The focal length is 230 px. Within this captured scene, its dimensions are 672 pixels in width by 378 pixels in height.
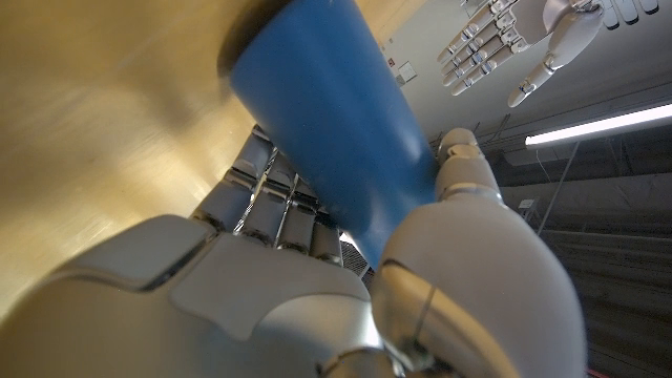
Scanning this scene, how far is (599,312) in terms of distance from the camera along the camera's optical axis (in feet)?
8.116

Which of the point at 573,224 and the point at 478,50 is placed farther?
the point at 573,224

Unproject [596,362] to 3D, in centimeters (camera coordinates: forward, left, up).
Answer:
(223.3, -254.4, -148.9)

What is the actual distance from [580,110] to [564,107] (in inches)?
7.74

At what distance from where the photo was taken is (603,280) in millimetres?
2606

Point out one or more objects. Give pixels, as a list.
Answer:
- blue bottle (327, 137)

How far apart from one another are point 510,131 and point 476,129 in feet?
1.865

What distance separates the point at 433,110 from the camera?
15.874 ft

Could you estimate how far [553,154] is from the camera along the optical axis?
3.989m

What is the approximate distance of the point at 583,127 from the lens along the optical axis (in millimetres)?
2480

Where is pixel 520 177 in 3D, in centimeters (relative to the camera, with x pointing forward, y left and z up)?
(440.1, -357.0, 29.3)

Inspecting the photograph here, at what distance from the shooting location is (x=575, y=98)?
3.576m

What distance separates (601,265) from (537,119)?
2456 mm

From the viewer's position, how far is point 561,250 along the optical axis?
9.427 ft

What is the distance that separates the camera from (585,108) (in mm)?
3545

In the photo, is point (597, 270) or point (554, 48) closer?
point (554, 48)

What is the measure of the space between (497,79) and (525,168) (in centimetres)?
169.6
